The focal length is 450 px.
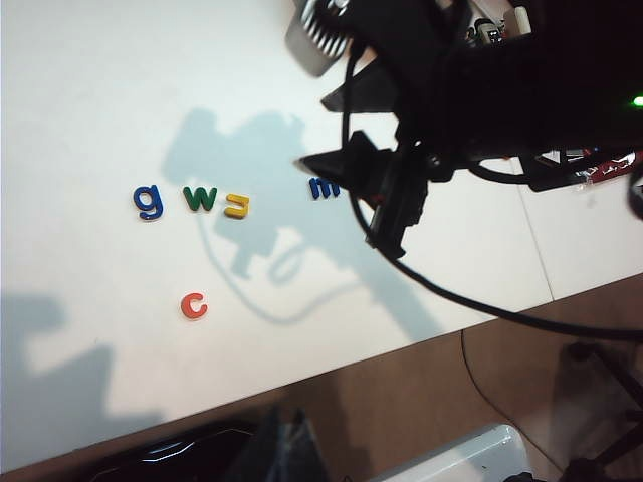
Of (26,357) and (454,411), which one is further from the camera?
(454,411)

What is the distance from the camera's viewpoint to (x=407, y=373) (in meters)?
1.420

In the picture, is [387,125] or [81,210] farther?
[387,125]

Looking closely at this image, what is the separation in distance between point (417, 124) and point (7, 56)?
1.299ft

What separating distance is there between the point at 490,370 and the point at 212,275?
1.362 metres

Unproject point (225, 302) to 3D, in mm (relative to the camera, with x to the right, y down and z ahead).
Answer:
(-102, 59, 444)

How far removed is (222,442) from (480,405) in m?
0.874

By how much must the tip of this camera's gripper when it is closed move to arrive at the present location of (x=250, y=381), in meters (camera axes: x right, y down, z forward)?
(-0.067, 0.095, 0.342)

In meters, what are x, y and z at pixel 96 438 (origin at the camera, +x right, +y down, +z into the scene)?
(-0.190, 0.160, 0.374)

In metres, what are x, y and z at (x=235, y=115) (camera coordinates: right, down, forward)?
(-0.103, -0.137, 0.497)

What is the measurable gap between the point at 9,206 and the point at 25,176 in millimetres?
30

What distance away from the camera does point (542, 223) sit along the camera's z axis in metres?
0.669

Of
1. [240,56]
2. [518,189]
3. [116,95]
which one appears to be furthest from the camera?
[518,189]

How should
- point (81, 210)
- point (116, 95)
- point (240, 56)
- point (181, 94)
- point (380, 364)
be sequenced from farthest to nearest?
point (380, 364) > point (240, 56) > point (181, 94) > point (116, 95) > point (81, 210)

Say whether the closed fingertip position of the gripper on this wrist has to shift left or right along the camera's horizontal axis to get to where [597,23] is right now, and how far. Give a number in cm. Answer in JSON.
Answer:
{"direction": "right", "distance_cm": 10.9}

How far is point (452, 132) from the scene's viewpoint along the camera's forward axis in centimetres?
23.0

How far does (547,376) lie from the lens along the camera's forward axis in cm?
166.8

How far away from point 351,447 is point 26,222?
3.676ft

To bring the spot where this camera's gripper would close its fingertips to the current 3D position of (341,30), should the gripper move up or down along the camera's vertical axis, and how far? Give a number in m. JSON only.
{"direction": "up", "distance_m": 0.132}

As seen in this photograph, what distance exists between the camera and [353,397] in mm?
1324

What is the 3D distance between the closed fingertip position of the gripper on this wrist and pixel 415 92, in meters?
0.180

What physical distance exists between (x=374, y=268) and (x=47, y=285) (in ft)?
1.054

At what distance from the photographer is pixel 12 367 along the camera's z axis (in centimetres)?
36.1

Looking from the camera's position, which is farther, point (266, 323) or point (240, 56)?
point (240, 56)

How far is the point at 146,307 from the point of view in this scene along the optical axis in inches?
16.26

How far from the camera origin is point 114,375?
39.0 cm

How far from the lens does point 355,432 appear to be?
4.272ft
